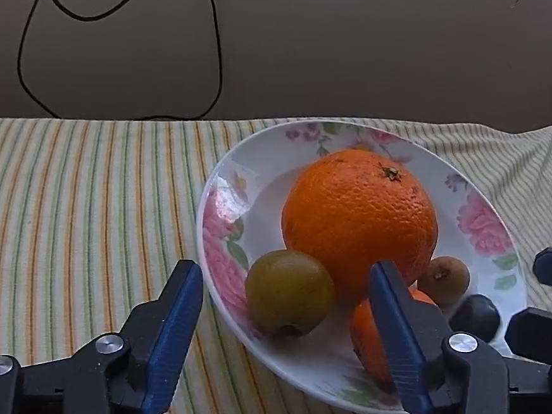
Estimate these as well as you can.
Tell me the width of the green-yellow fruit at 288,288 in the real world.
0.033m

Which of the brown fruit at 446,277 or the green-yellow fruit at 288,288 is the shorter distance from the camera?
the green-yellow fruit

